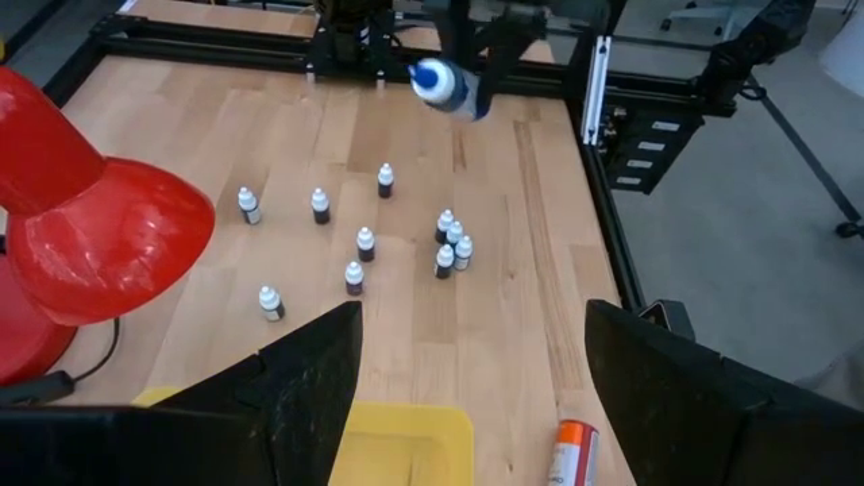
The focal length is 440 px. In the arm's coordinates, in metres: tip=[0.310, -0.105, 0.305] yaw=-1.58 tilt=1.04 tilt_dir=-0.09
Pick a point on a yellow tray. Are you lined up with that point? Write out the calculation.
Yellow tray: pixel (407, 446)
Where the gripper would land if it went straight down: below the image
Gap right in the image ≈ 0.005 m
Gap up in the image ≈ 0.053 m
Image right, in the arm's axes = (cos(yaw), sin(yaw)) = (cos(-1.58), sin(-1.58)) = (-0.009, -1.000)
Image up, in the arm's axes = (-sin(yaw), cos(yaw)) = (1.000, -0.009)
Move = gap right × image right + gap up × image up = 0.005 × (-0.009, -1.000) + 0.053 × (1.000, -0.009) = (0.053, -0.005) m
Target = tip + move = (0.310, -0.105) + (0.053, -0.005) = (0.363, -0.110) m
Length of the move = √(0.053² + (-0.005)²) = 0.053 m
Lined up (within 0.02 m)? 0.053 ≥ 0.02, so no
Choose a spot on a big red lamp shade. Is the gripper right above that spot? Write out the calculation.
Big red lamp shade: pixel (110, 224)
Where the gripper would land if it went straight down: below the image
Gap right in the image ≈ -0.187 m
Gap up in the image ≈ 0.115 m
Image right, in the arm's axes = (cos(yaw), sin(yaw)) = (cos(-1.58), sin(-1.58)) = (-0.009, -1.000)
Image up, in the arm's axes = (-sin(yaw), cos(yaw)) = (1.000, -0.009)
Move = gap right × image right + gap up × image up = -0.187 × (-0.009, -1.000) + 0.115 × (1.000, -0.009) = (0.117, 0.186) m
Target = tip + move = (0.310, -0.105) + (0.117, 0.186) = (0.427, 0.081) m
Length of the move = √(0.117² + 0.186²) = 0.220 m
Lined up (within 0.02 m)? 0.220 ≥ 0.02, so no
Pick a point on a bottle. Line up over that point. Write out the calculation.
Bottle: pixel (446, 83)
Where the gripper would land if it went straight down: below the image
Gap right in the image ≈ 0.008 m
Gap up in the image ≈ 0.246 m
Image right, in the arm's axes = (cos(yaw), sin(yaw)) = (cos(-1.58), sin(-1.58)) = (-0.009, -1.000)
Image up, in the arm's axes = (-sin(yaw), cos(yaw)) = (1.000, -0.009)
Move = gap right × image right + gap up × image up = 0.008 × (-0.009, -1.000) + 0.246 × (1.000, -0.009) = (0.246, -0.010) m
Target = tip + move = (0.310, -0.105) + (0.246, -0.010) = (0.556, -0.115) m
Length of the move = √(0.246² + (-0.010)²) = 0.246 m
Lined up before moving (within 0.02 m)? 0.246 ≥ 0.02, so no
